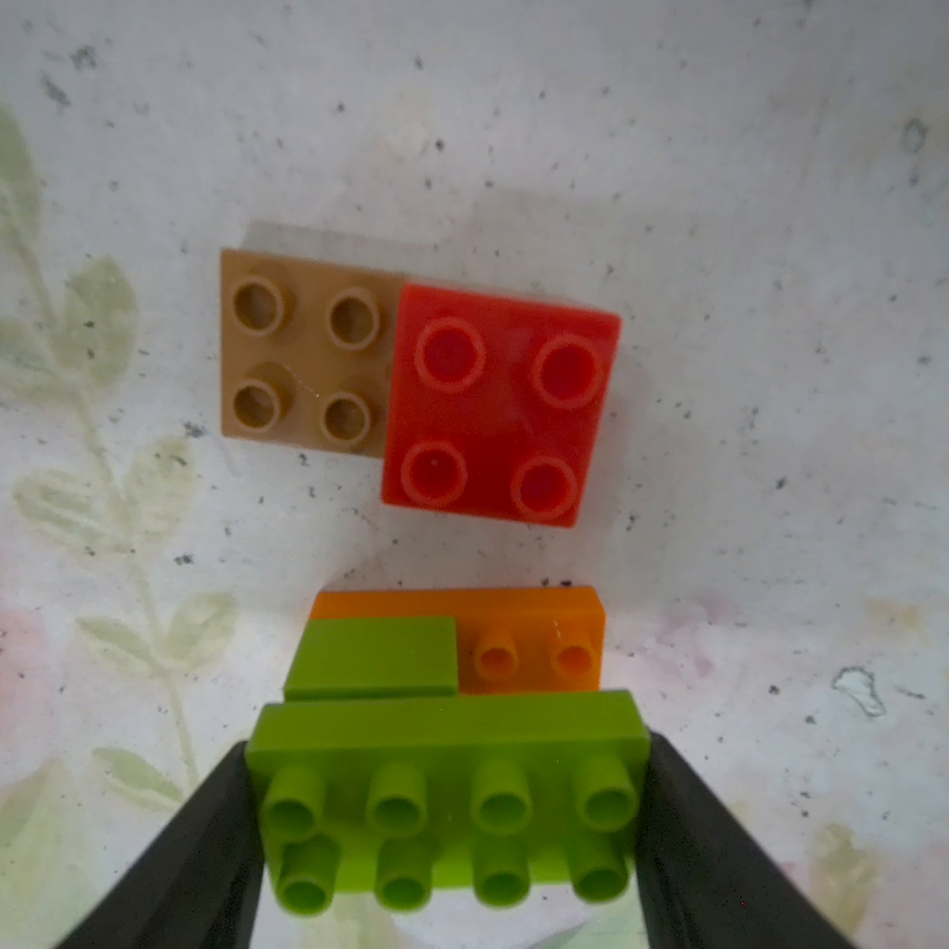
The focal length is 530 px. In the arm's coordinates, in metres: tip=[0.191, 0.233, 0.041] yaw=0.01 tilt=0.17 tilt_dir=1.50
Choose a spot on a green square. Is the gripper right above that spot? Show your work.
Green square: pixel (357, 657)
Where the gripper would land: (445, 767)
Offset right in the image ~ -0.017 m
Offset up in the image ~ 0.013 m
Image right, in the arm's axes = (cos(yaw), sin(yaw)) = (cos(0.01), sin(0.01)) = (1.000, 0.010)
Image up, in the arm's axes = (-sin(yaw), cos(yaw)) = (-0.010, 1.000)
Move = offset right * image right + offset up * image up = -0.017 * (1.000, 0.010) + 0.013 * (-0.010, 1.000) = (-0.017, 0.013) m
Goal = tip + move = (0.191, 0.233) + (-0.017, 0.013) = (0.174, 0.246) m
Distance to move = sqrt((-0.017)**2 + 0.013**2) = 0.021 m
Lined up (within 0.02 m)? 0.021 >= 0.02, so no
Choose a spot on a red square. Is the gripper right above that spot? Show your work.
Red square: pixel (504, 364)
Where the gripper would land: (445, 767)
Offset right in the image ~ 0.008 m
Offset up in the image ~ 0.067 m
Image right, in the arm's axes = (cos(yaw), sin(yaw)) = (cos(0.01), sin(0.01)) = (1.000, 0.010)
Image up, in the arm's axes = (-sin(yaw), cos(yaw)) = (-0.010, 1.000)
Move = offset right * image right + offset up * image up = 0.008 * (1.000, 0.010) + 0.067 * (-0.010, 1.000) = (0.007, 0.067) m
Goal = tip + move = (0.191, 0.233) + (0.007, 0.067) = (0.198, 0.300) m
Distance to move = sqrt(0.007**2 + 0.067**2) = 0.067 m
Lined up (within 0.02 m)? 0.067 >= 0.02, so no
